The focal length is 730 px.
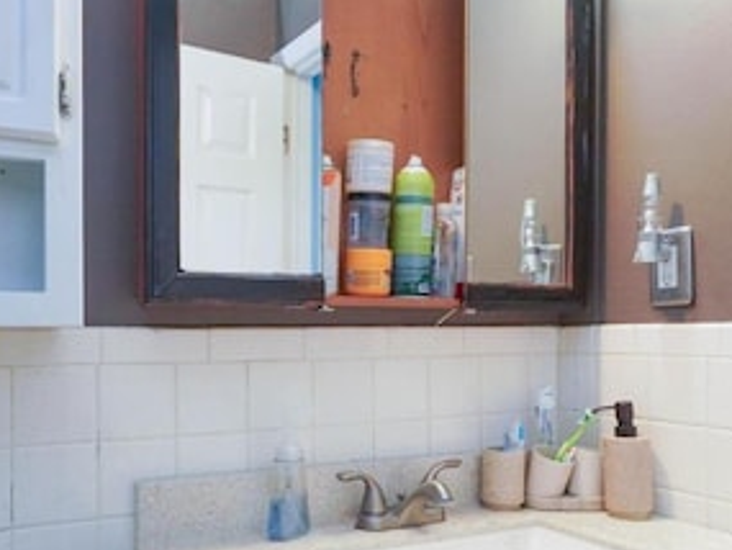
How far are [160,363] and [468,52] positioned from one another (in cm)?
79

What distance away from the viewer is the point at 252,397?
114 cm

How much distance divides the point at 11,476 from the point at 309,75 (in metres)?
0.74

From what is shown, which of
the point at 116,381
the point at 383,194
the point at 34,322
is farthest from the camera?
the point at 383,194

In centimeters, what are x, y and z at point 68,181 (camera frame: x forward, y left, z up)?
(89, 37, 11)

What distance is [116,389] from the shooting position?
3.40 feet

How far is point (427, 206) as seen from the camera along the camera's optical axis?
4.15ft

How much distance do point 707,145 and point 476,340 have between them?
50cm

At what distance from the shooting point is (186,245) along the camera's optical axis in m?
1.04

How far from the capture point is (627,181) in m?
1.37

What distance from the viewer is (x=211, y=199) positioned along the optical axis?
3.53ft

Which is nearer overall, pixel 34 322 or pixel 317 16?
pixel 34 322

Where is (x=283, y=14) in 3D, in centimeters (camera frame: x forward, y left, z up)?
(116, 13, 40)

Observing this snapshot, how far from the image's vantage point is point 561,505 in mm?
1266

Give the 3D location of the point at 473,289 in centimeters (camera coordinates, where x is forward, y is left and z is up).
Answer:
(129, -19, -3)

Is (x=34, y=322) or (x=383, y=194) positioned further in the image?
(x=383, y=194)

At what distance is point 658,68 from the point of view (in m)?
1.33

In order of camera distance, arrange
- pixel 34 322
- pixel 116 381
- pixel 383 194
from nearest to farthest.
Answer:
pixel 34 322 < pixel 116 381 < pixel 383 194

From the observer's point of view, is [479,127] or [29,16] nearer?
[29,16]

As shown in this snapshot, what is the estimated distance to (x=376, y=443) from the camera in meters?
1.25

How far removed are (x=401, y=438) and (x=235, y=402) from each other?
0.32m

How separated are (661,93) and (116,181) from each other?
92 cm

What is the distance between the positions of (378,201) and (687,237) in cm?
52
